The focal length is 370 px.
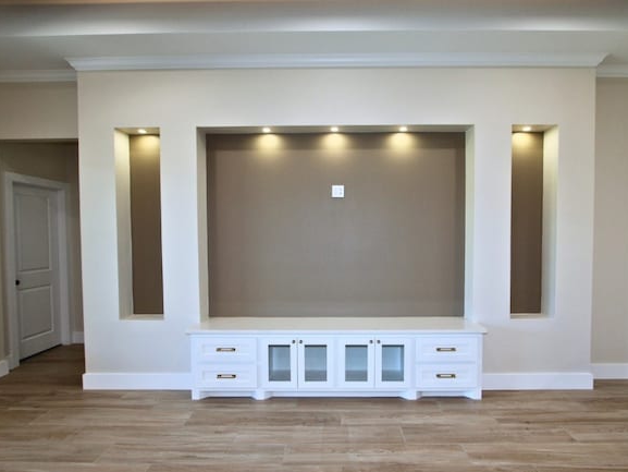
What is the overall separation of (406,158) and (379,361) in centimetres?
184

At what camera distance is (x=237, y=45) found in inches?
117

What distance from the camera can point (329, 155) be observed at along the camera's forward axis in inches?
138

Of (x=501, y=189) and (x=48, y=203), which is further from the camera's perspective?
(x=48, y=203)

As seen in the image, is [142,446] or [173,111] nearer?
[142,446]

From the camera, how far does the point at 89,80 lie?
3322mm

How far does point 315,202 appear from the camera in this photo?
3518 mm

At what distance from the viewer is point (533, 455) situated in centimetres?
230

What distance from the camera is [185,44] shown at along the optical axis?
2.97 metres

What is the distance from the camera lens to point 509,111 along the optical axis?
315 cm

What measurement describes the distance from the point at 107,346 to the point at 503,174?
381cm

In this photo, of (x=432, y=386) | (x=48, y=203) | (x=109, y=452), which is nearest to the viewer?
(x=109, y=452)

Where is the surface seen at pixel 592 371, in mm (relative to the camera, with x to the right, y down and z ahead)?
(2632, 1275, 3404)

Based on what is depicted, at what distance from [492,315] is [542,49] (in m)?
2.25

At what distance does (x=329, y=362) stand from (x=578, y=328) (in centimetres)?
221

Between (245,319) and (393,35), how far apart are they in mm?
2679

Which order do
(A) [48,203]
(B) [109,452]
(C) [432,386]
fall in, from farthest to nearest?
(A) [48,203]
(C) [432,386]
(B) [109,452]

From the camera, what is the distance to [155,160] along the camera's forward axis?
11.9ft

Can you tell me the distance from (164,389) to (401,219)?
8.65 feet

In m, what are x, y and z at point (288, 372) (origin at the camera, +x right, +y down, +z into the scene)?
(-0.21, 1.16, 3.16)

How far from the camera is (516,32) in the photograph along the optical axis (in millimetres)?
2709

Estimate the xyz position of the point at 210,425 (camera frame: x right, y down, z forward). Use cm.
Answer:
(-76, 139, 275)

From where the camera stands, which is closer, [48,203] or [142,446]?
[142,446]
